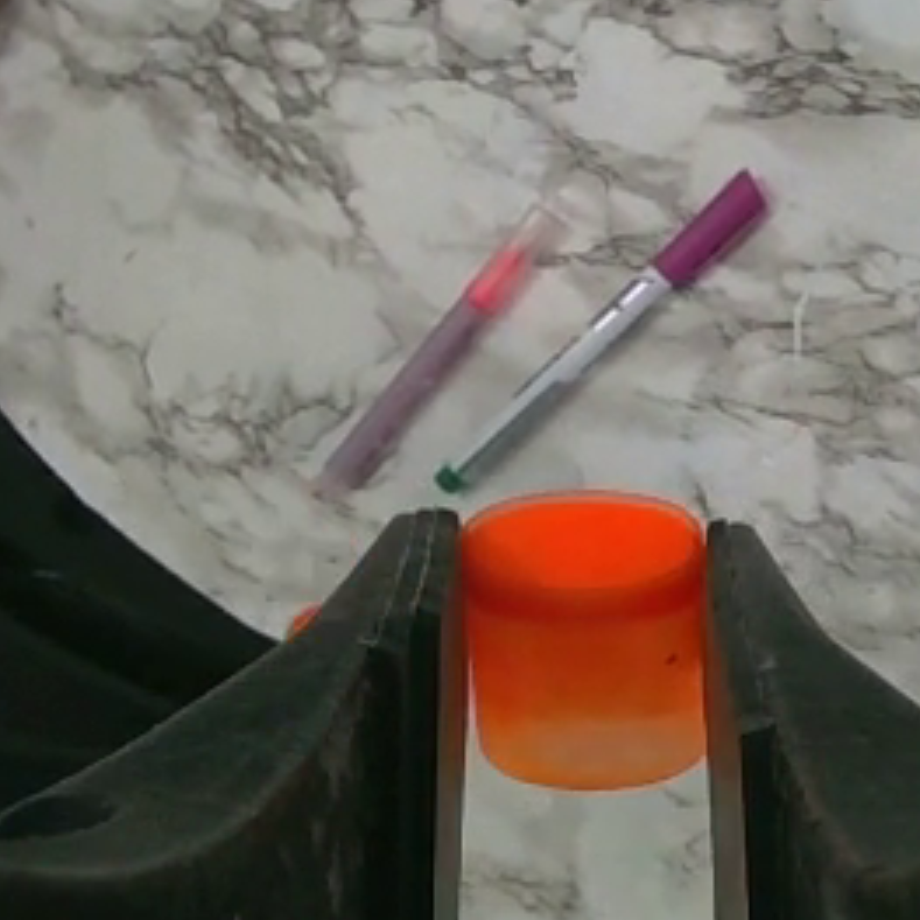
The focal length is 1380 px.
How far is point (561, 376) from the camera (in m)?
0.438
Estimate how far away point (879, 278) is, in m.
0.414
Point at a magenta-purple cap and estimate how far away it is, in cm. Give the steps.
Position in the image: (725, 222)
Opposite edges: (667, 277), (758, 185)
Size in the image = sqrt((758 - 667)^2 + (277 - 185)^2) = 129 px
Real size ≈ 4.0 cm
Depth = focal length * real size / size in the image = 1380 * 4.0 / 129 = 42.8 cm
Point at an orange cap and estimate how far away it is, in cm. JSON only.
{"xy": [578, 582], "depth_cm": 13.7}
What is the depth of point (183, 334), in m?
0.506
